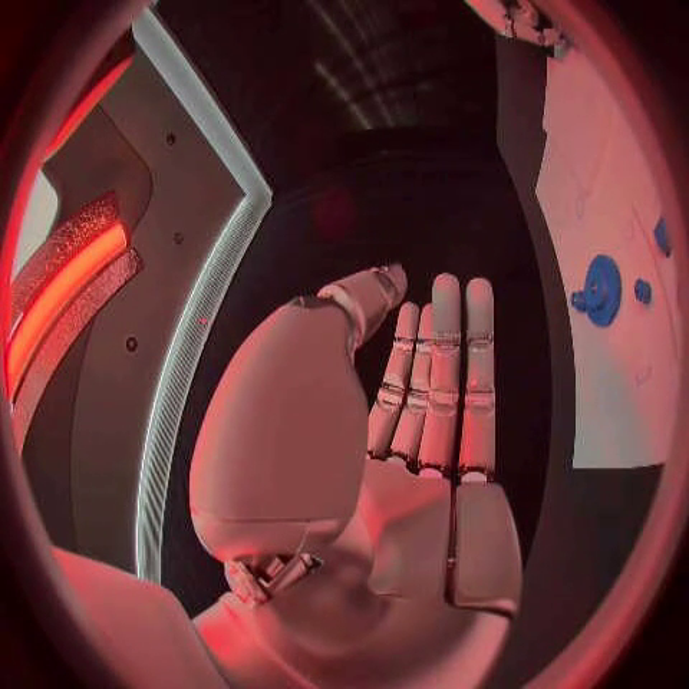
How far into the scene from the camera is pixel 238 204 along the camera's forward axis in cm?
150.9

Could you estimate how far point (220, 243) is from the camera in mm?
1372

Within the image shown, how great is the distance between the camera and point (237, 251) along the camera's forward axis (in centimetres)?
144.9

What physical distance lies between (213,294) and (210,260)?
250 mm

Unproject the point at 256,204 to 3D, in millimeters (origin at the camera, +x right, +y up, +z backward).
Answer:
(-888, 1092, -1587)

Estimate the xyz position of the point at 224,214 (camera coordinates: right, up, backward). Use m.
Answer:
(-1.105, 0.939, -1.398)

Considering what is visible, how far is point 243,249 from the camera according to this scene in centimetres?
147.8

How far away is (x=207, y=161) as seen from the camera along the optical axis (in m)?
1.127

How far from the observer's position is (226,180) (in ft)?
4.404

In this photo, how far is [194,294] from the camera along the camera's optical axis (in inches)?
48.88

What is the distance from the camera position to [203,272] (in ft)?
4.259

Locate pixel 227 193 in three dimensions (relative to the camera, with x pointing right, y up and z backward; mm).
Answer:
(-1102, 1117, -1381)

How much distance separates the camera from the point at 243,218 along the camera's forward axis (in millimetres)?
1497
